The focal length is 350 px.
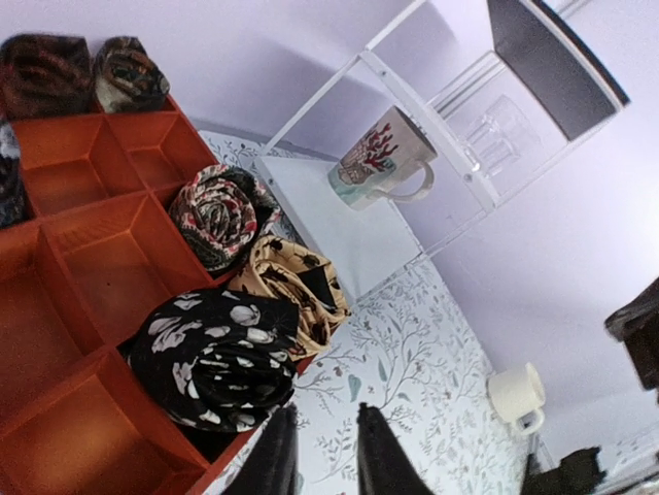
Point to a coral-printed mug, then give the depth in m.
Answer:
(376, 155), 0.444 m

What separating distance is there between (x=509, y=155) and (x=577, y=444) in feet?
2.375

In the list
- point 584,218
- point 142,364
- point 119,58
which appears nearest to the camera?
point 142,364

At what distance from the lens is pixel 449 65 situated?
614 mm

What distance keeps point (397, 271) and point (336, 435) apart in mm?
253

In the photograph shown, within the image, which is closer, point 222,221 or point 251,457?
point 251,457

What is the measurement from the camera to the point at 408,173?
45.2 centimetres

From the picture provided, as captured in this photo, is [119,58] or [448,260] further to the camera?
[448,260]

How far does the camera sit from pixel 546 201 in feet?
2.145

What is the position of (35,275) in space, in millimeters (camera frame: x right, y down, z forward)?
(-186, 21, 171)

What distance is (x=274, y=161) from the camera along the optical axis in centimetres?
41.3

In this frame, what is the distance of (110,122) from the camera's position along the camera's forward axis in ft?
0.755

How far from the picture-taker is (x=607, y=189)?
0.572 meters

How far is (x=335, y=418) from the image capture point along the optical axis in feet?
0.967

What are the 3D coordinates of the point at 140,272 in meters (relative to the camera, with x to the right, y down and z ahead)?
(-0.138, 0.022, 0.237)

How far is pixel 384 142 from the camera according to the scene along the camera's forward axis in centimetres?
43.4

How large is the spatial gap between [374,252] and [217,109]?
28.8 cm

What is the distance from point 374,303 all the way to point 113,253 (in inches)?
13.01
